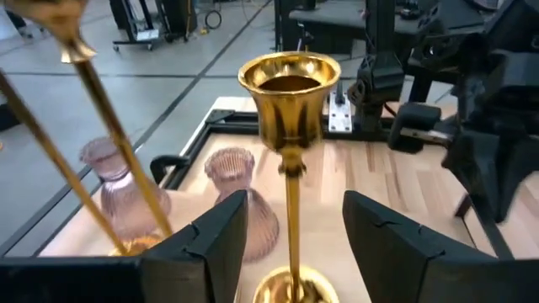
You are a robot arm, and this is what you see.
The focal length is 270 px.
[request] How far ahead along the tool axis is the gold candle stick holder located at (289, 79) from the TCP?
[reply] The forward offset of the gold candle stick holder located at (289, 79) from the gripper's fingertips along the approach axis is 14 mm.
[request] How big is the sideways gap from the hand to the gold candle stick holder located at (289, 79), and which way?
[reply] Laterally, the gold candle stick holder located at (289, 79) lies away from the gripper tips by 3 mm left.
